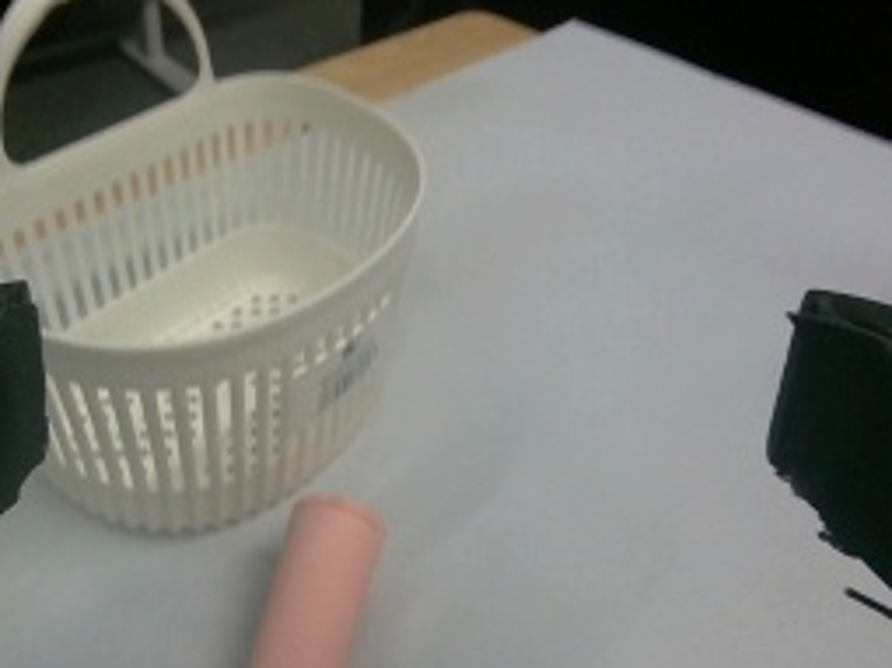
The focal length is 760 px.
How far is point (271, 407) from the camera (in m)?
0.23
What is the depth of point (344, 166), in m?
0.31
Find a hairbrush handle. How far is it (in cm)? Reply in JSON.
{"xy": [313, 603], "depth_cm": 21.3}
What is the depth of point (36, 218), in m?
0.26
